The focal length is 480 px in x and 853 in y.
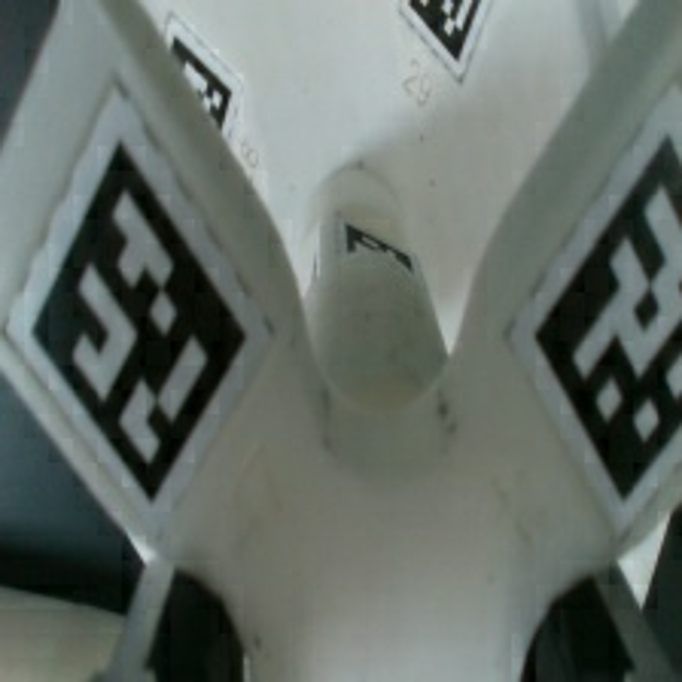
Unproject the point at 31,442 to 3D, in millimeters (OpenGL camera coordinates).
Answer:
(-125, -24, -192)

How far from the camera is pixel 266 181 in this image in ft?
0.56

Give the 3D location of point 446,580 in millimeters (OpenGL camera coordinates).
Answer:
(15, -20, -70)

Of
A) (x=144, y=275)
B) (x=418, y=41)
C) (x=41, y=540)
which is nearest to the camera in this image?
(x=144, y=275)

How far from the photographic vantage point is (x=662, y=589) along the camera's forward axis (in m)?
0.22

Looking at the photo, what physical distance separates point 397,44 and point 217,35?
0.194 feet

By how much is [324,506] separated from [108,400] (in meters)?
0.03

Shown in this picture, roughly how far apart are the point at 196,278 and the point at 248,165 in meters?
0.12

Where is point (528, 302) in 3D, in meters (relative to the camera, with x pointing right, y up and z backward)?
(0.022, 0.002, -0.059)

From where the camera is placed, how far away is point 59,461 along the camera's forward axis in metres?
0.19

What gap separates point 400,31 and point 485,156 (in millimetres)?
39

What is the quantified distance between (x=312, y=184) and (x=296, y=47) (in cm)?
2.6

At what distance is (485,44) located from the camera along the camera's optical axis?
0.531ft

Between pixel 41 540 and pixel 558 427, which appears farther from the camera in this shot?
pixel 41 540

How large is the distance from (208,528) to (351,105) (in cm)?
11.6

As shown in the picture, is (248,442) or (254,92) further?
(254,92)

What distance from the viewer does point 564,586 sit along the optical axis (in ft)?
0.23

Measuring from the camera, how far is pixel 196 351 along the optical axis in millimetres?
60

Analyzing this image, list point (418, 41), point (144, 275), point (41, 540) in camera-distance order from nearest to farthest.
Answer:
point (144, 275) → point (418, 41) → point (41, 540)

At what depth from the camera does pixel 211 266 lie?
0.188 feet

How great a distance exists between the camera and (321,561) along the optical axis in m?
0.07

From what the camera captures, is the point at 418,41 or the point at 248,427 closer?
the point at 248,427

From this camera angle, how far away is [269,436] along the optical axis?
6.4 centimetres
